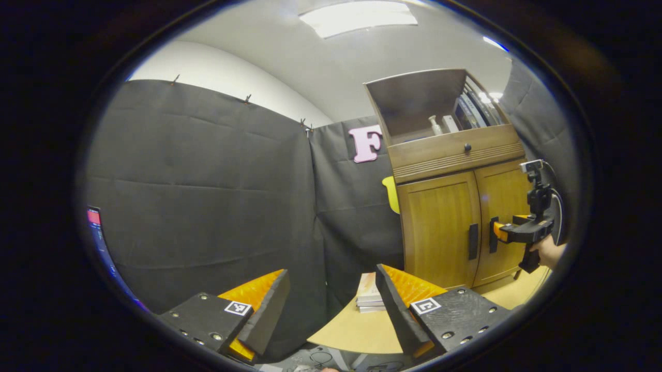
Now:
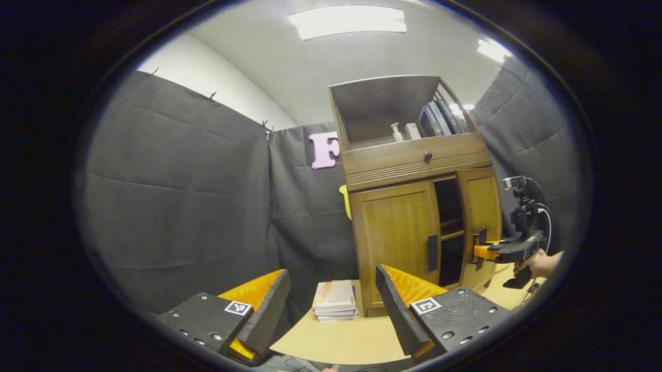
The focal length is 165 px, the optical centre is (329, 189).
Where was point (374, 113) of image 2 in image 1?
[410, 106]
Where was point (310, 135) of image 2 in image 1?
[350, 130]
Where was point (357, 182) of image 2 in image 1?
[404, 174]
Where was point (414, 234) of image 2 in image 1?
[456, 224]
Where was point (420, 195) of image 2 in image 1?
[462, 186]
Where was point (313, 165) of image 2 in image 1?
[355, 159]
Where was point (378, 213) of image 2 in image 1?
[424, 203]
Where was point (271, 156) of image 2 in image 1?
[313, 152]
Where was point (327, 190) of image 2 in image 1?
[370, 183]
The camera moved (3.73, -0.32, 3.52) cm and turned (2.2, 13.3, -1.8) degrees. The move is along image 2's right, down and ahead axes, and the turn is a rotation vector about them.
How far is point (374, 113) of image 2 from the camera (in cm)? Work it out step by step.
In image 1: (410, 106)
Lens distortion: too large to triangulate
Depth ≈ 84.6 cm
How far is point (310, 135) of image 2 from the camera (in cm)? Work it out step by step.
In image 1: (350, 130)
Lens distortion: too large to triangulate
Depth ≈ 113.6 cm
